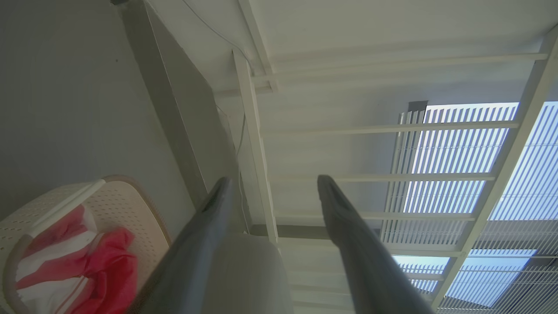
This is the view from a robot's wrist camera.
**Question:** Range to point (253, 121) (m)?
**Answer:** Its depth is about 0.775 metres.

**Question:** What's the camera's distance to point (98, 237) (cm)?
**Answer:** Looks like 41.9 centimetres.

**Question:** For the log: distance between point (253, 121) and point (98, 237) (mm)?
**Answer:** Around 545 millimetres, point to point.

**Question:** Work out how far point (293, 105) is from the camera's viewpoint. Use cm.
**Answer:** Maybe 101.7 centimetres.

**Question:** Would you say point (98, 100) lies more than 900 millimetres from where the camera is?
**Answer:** no

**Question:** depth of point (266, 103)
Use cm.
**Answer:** Depth: 99.7 centimetres.

